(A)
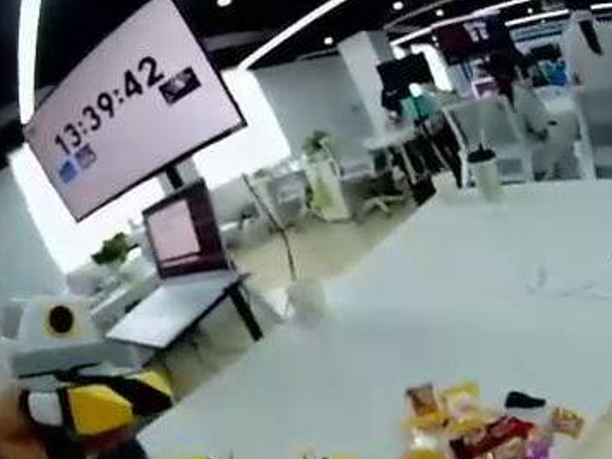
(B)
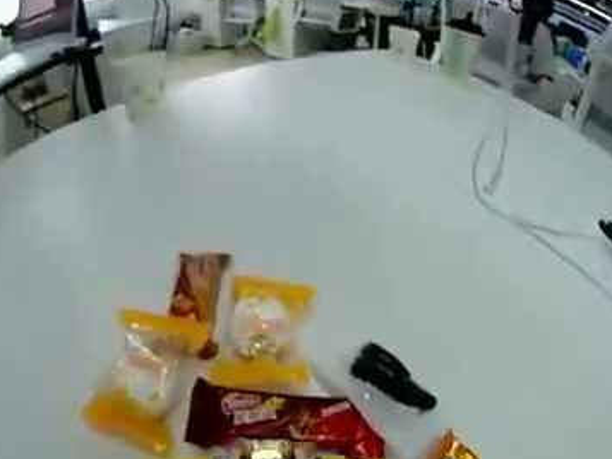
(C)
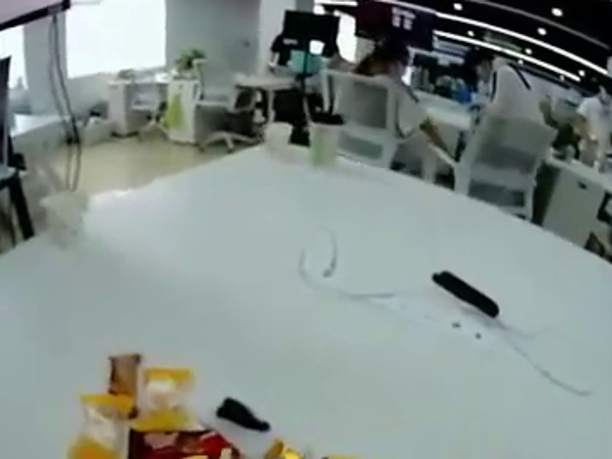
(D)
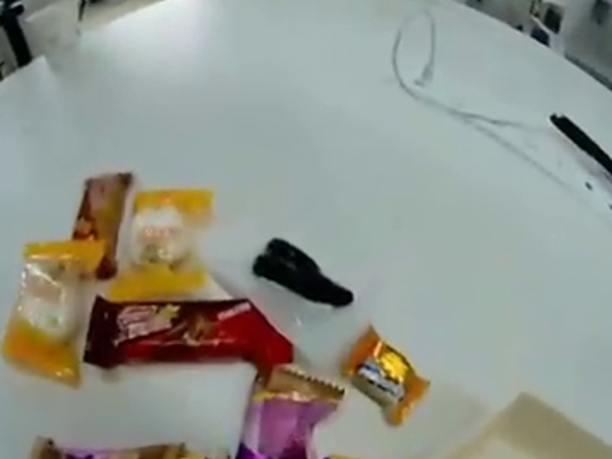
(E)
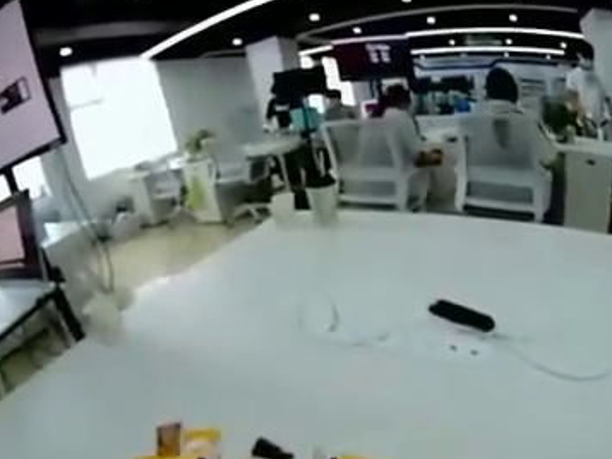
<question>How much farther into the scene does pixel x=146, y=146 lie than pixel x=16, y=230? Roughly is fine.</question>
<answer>Approximately 4.3 m</answer>
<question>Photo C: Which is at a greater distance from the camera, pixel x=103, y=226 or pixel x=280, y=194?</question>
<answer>Pixel x=280, y=194</answer>
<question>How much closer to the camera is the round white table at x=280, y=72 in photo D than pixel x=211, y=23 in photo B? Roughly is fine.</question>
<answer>3.5 m</answer>
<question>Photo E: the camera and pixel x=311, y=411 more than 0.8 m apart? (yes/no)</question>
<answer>No</answer>
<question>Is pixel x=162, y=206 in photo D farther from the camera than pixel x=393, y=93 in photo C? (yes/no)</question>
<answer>No</answer>
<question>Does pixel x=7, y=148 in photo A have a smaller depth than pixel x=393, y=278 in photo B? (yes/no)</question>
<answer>No</answer>
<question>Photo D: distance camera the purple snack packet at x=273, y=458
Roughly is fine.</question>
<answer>Approximately 0.1 m</answer>
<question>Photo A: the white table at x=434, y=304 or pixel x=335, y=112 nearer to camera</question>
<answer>The white table at x=434, y=304</answer>
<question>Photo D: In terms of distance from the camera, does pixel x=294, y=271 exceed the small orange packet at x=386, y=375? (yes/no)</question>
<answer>Yes</answer>
